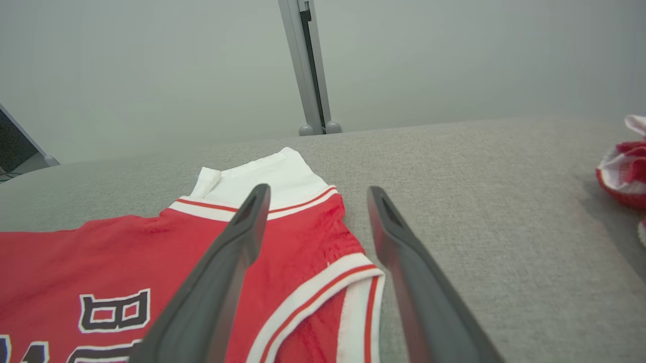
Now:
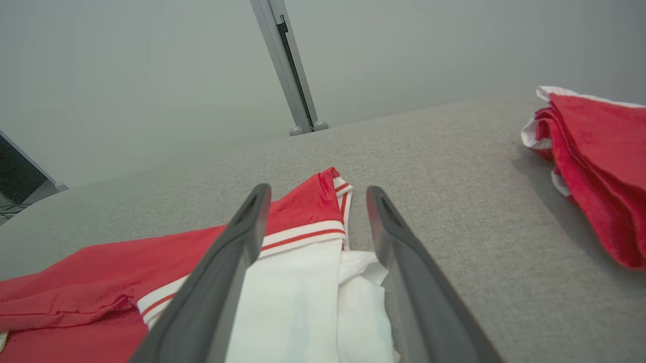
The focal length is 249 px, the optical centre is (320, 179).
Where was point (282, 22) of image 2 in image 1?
[306, 9]
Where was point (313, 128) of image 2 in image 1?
[324, 128]
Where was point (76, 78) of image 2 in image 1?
[77, 48]
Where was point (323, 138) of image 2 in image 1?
[343, 143]
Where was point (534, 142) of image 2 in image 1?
[622, 184]
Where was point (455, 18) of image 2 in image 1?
[495, 27]
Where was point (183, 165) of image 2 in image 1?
[180, 156]
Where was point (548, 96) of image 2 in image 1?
[643, 128]
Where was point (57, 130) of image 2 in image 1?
[51, 101]
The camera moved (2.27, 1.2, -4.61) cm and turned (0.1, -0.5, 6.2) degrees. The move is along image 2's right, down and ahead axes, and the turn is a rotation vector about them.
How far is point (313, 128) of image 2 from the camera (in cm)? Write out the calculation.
Same point in image 1: (324, 128)
Lens distortion: small
Corrected for the turn = (324, 128) rotated by (-0.1, 0.5, -6.2) degrees = (321, 128)
Parallax in x = 321 - 313 = 8 px, too small to triangulate
Estimated depth: about 70.0 cm
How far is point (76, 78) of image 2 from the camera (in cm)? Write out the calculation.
Same point in image 1: (77, 48)
Lens distortion: too large to triangulate
Estimated depth: about 64.1 cm
